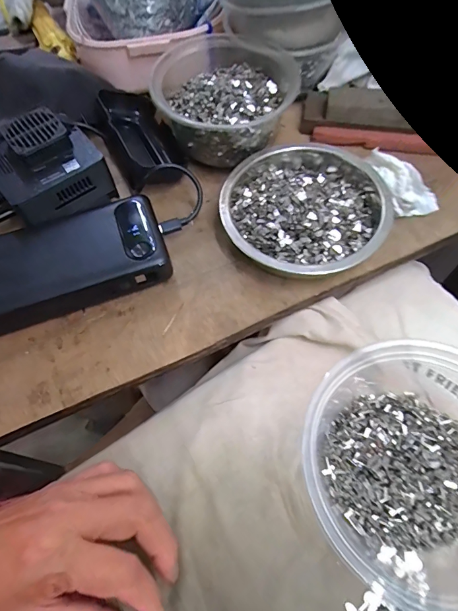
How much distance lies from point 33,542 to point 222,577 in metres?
0.107

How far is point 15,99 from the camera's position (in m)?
0.292

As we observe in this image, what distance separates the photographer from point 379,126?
0.341 metres

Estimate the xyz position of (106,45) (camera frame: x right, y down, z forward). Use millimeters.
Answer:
(-105, -223, 334)

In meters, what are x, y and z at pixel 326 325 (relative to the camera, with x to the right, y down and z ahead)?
(0.073, 0.015, 0.291)

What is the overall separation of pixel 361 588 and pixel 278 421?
0.101 metres

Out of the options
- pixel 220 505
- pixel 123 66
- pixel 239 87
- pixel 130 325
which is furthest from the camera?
pixel 123 66

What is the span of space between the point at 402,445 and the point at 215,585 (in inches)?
5.41

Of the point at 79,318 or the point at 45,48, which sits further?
the point at 45,48

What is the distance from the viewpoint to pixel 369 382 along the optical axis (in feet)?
0.889

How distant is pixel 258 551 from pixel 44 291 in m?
0.208

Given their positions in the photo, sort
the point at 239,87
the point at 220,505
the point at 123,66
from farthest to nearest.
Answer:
1. the point at 123,66
2. the point at 239,87
3. the point at 220,505

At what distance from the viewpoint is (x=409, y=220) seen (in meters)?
0.306

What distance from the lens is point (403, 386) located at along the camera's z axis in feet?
0.905

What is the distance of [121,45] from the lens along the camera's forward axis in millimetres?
334

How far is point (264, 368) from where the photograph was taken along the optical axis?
289mm

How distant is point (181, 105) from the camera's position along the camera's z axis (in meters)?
0.309

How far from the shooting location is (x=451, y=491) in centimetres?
23.4

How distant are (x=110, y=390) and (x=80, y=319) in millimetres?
58

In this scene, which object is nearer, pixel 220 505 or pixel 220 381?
pixel 220 505

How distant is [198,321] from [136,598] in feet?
0.518

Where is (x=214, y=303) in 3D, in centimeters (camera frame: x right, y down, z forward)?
(-1.1, -0.2, 28.1)

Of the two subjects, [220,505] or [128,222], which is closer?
[220,505]
